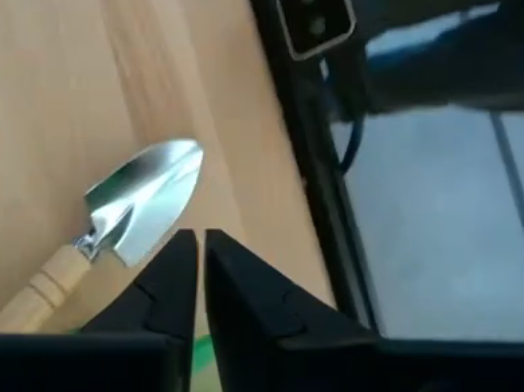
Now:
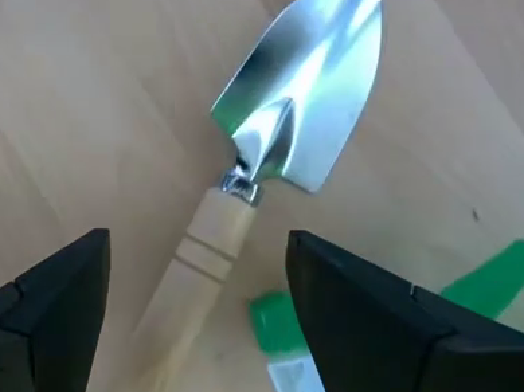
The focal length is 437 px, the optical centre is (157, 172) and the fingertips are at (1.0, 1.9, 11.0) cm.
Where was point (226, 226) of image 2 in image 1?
[69, 271]
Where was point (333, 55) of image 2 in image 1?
[166, 185]
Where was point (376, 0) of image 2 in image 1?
[199, 163]
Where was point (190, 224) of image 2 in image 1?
[45, 263]
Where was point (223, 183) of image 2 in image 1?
[76, 242]
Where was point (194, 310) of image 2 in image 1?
[29, 324]
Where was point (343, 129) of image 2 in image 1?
[158, 231]
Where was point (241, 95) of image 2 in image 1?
[105, 189]
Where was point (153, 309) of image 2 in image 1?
[2, 316]
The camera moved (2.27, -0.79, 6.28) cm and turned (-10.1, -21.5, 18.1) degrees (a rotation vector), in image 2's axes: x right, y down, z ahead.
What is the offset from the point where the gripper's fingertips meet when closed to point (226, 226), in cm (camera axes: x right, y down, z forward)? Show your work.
Same point in image 1: (69, 271)
Lens distortion: small
Without the rotation = (69, 271) rotated by (10.1, 21.5, -18.1) degrees = (255, 189)
Parallax in y = 189 − 226 = -37 px
Pixels from centre = 189 − 172 = 17 px
Depth = (focal length × move down − pixels from centre × move ahead) / parallax = (437 × (-0.79) − 17 × 6.28) / (-37) = (-345.23 − 106.76) / (-37) = -451.99 / (-37) = 12.2 cm
Right of the camera = (x − centre x) × depth / focal length = (226 − 157) × 12.2 / 437 = 1.9 cm
Down from the camera = (y − centre y) × depth / focal length = (226 − 172) × 12.2 / 437 = 1.5 cm
From the fingertips = (right, down, depth) − fingertips = (1.9, 1.5, 12.2) − (1.0, 1.9, 11.0) = (0.9, -0.4, 1.2) cm
Between the fingers? maybe
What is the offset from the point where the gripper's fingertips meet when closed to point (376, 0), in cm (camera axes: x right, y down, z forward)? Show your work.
Same point in image 1: (199, 163)
Lens distortion: small, but the parallax is too slight for a reliable depth
Depth ≈ 12.9 cm
Right of the camera = (x − centre x) × depth / focal length = (376 − 157) × 12.9 / 437 = 6.5 cm
Down from the camera = (y − centre y) × depth / focal length = (0 − 172) × 12.9 / 437 = -5.1 cm
From the fingertips = (right, down, depth) − fingertips = (6.5, -5.1, 12.9) − (1.0, 1.9, 11.0) = (5.5, -7.0, 1.9) cm
Between the fingers? no
